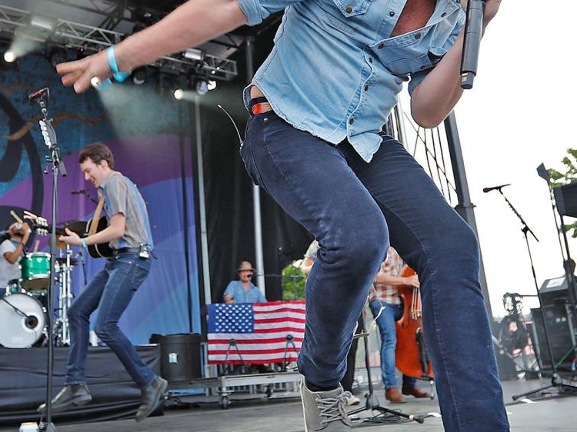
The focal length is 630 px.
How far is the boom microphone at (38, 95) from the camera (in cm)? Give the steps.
Opposite edges: (28, 96), (49, 96)
Real size across the view ≈ 11.6 cm
Apparent size = 49 - 28 = 21 px
Distance from the camera = focal length × real size / apparent size = 630 × 11.6 / 21 = 348.0 cm
